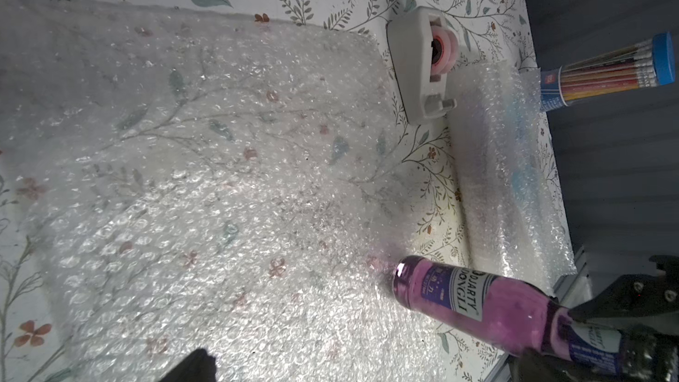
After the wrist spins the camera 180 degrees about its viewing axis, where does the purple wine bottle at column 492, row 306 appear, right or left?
left
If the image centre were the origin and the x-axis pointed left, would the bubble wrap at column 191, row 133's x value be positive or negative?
positive
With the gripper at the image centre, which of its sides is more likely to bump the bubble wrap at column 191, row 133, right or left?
left
